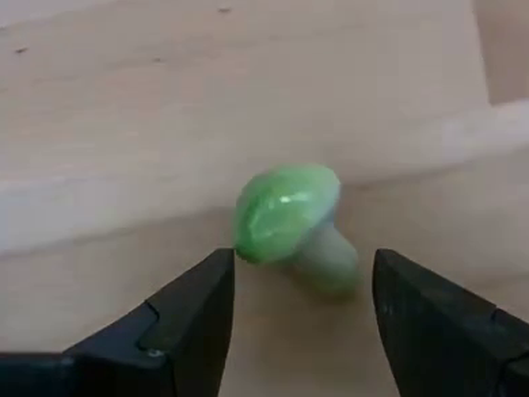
What translation, sideways and vertical only, points the jaws at the green mushroom at [290, 228]? No need to be exact.
0 millimeters left, 11 millimeters up
Tell me how far into the scene the green mushroom at [290, 228] sits, measured from the camera. No need to be exact.
~108 millimeters
